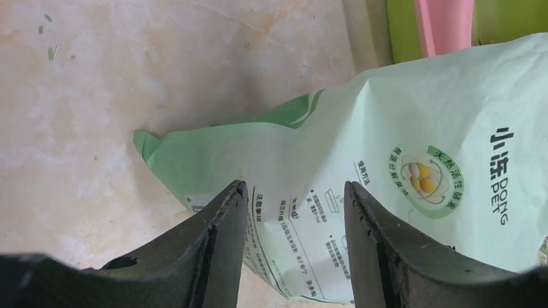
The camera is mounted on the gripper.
how much do we shift the wrist sideways to center the fingers on the light green printed plastic bag near [488, 133]
Roughly is fine.
Answer:
4 inches right, roughly.
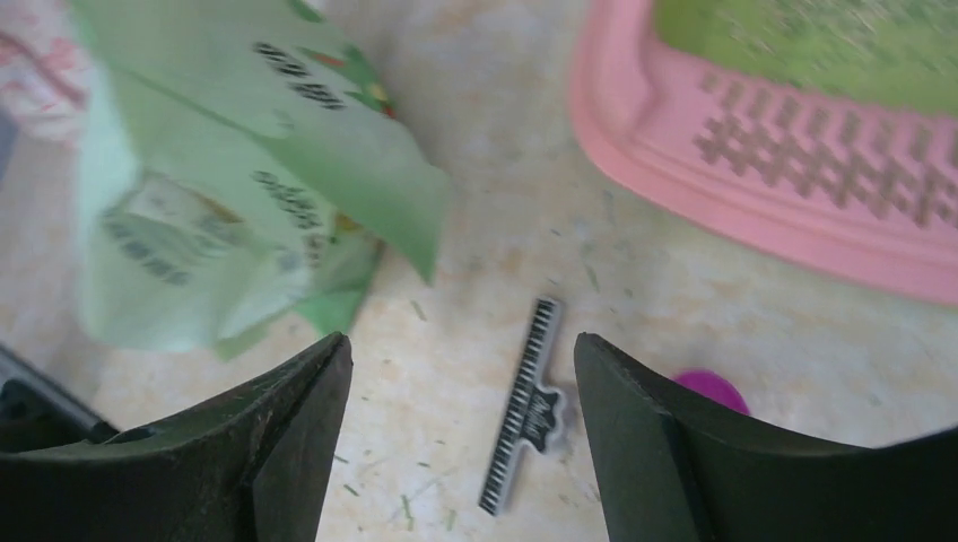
how much do we shift the wrist sideways to center the fingers on the bag near [254, 168]
Roughly is fine.
Answer:
3 inches left, roughly.
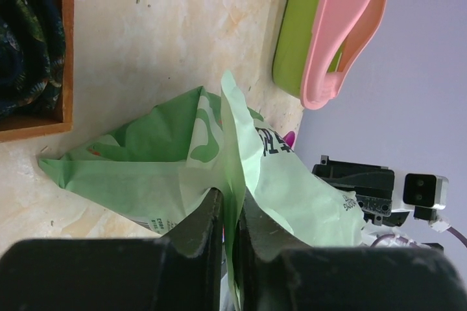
how much do we shift the wrist sideways to center the fingers on the box near [20, 126]
Roughly is fine.
Answer:
4 inches left, roughly.
